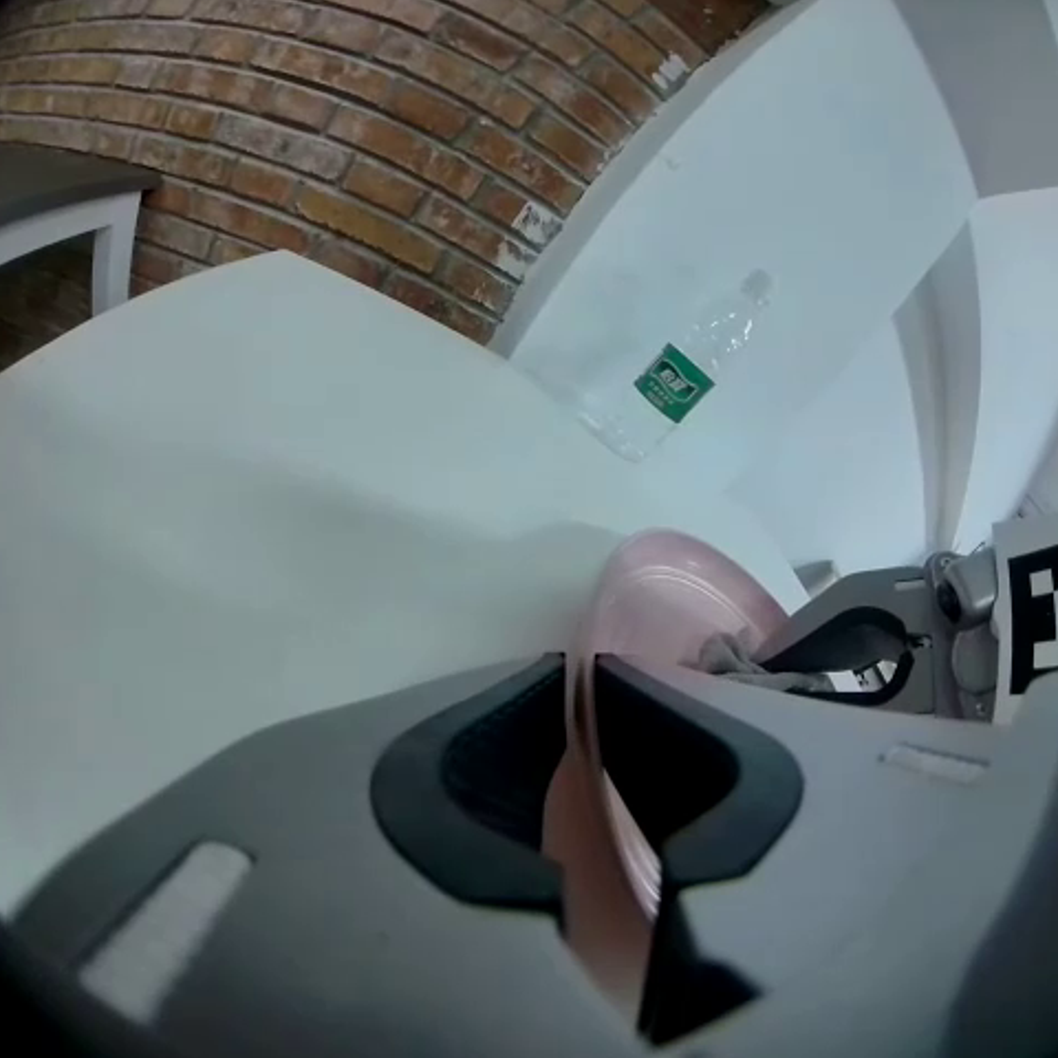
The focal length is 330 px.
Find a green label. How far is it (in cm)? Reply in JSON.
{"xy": [671, 384], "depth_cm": 30.1}
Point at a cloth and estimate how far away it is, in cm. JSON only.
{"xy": [726, 657], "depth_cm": 16.5}
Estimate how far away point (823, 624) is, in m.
0.150
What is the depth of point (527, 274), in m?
0.444
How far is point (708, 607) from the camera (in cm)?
21.0
